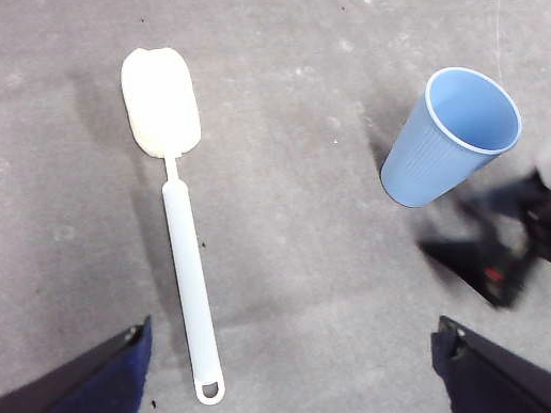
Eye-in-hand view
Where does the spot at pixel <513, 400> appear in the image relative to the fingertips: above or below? below
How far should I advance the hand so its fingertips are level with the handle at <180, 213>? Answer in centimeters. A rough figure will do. ~24 centimeters
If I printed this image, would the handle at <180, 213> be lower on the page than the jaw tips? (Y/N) N
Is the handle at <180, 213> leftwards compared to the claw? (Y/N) Y
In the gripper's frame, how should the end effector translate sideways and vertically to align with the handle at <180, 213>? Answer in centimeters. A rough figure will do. left 9 centimeters; down 4 centimeters
